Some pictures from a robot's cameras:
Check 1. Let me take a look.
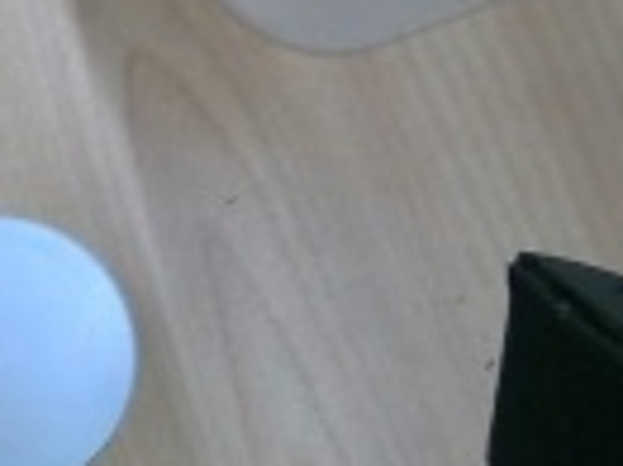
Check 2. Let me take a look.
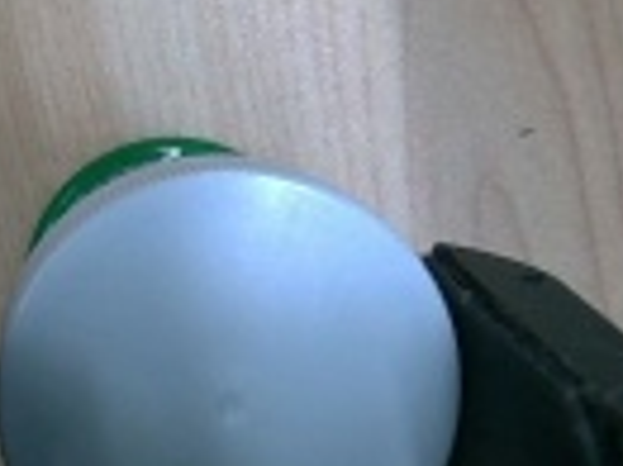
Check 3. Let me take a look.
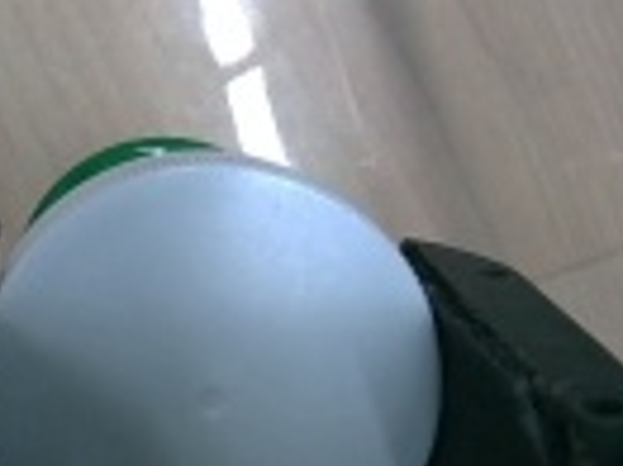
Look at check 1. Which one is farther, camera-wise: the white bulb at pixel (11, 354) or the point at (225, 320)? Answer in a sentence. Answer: Of the pair the white bulb at pixel (11, 354) and the point at (225, 320), the one farther out is the point at (225, 320).
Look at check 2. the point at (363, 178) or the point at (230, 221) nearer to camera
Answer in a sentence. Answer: Looking at the point at (363, 178) and the point at (230, 221), the camera sits closer to the point at (230, 221).
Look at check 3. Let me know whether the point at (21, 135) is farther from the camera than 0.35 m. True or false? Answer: False
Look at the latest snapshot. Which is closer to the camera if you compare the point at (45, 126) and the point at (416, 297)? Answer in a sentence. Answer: Looking at the point at (45, 126) and the point at (416, 297), what sits nearer the lens is the point at (416, 297).
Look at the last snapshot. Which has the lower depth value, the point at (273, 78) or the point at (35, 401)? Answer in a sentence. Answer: Of the point at (273, 78) and the point at (35, 401), the one in front from the camera's view is the point at (35, 401).
